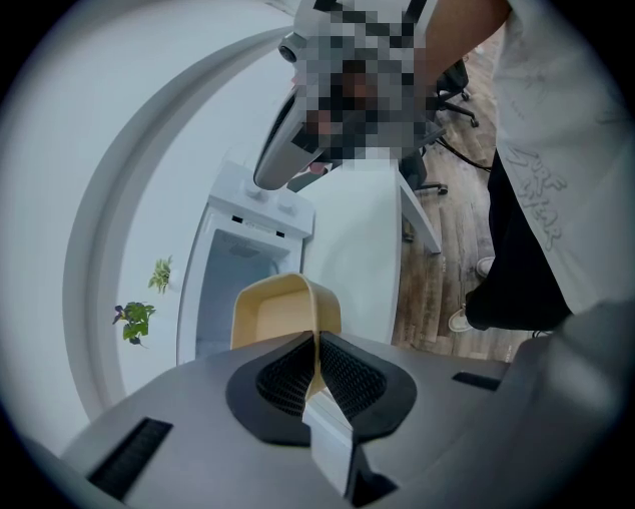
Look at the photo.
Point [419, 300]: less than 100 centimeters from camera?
yes
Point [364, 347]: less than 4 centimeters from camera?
no
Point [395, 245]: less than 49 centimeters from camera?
yes
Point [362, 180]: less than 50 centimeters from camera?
yes
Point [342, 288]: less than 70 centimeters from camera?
yes
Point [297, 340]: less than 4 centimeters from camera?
no
